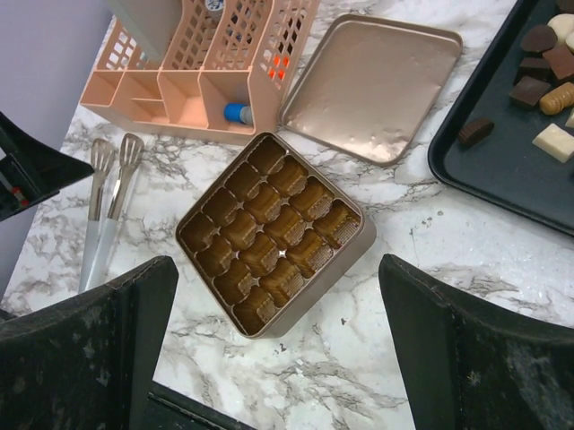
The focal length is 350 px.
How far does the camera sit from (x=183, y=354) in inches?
18.08

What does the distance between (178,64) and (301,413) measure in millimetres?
501

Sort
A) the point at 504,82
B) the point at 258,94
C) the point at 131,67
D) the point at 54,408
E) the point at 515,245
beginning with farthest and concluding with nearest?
1. the point at 131,67
2. the point at 258,94
3. the point at 504,82
4. the point at 515,245
5. the point at 54,408

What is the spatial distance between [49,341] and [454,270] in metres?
0.357

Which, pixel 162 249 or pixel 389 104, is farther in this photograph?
pixel 162 249

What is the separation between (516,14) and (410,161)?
0.193 m

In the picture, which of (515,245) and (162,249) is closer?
(515,245)

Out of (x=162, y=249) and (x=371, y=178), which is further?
(x=162, y=249)

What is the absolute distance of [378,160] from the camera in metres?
0.417

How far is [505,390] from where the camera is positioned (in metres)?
0.062

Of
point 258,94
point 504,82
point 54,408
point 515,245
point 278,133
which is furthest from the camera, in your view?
point 278,133

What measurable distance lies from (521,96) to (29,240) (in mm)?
828

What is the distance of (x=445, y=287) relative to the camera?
102mm

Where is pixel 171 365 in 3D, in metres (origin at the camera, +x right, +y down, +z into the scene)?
(-0.156, 0.196, 0.462)

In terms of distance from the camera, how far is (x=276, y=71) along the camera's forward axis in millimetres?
479

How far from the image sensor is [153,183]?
0.573 m

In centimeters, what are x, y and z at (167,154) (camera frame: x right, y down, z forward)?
(-20.2, -10.4, 57.8)

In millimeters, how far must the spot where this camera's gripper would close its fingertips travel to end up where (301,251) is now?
237

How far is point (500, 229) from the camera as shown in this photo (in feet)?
1.137

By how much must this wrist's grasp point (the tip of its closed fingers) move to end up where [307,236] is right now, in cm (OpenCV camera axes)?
(2.5, 0.1, 23.4)

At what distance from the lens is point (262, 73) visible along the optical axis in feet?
1.466

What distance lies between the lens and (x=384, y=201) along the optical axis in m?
0.404

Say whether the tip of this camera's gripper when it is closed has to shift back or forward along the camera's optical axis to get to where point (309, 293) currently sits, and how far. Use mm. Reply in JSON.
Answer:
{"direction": "forward", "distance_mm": 226}

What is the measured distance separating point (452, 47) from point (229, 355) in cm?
46.3

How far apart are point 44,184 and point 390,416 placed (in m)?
0.418

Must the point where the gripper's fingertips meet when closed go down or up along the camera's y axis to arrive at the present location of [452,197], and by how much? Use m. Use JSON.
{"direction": "up", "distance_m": 0.041}

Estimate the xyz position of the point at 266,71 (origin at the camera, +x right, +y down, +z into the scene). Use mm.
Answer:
(-30, -191, 456)
